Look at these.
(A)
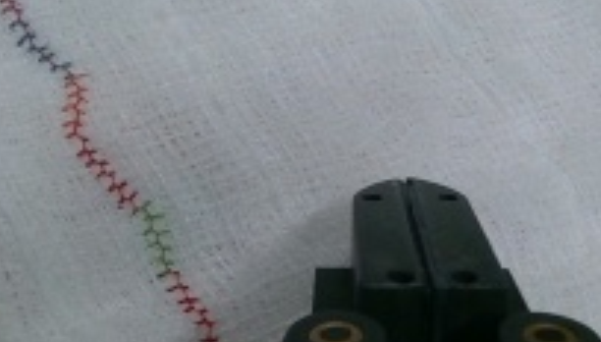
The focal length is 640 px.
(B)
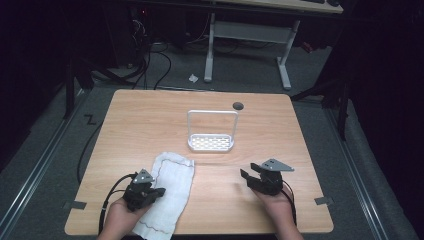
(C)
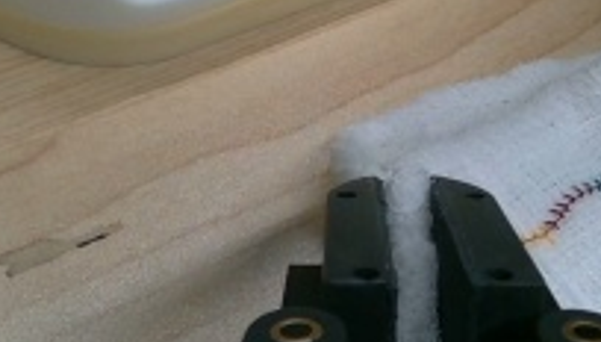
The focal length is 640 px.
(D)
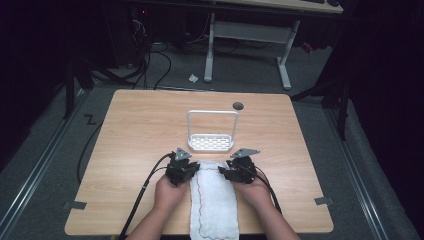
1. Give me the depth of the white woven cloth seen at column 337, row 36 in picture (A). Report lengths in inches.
5.7 inches
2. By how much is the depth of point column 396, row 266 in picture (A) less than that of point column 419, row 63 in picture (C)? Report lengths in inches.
2.6 inches
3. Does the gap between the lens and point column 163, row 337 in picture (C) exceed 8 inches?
no
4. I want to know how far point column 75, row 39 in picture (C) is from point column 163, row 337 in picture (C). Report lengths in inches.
2.3 inches
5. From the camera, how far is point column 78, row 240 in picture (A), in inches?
4.7 inches
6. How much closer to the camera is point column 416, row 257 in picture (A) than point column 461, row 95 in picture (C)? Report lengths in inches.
1.8 inches
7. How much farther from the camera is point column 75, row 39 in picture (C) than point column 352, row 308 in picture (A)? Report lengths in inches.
1.7 inches
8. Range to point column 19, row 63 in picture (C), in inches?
5.0 inches
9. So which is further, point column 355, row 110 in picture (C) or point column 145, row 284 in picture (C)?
point column 355, row 110 in picture (C)
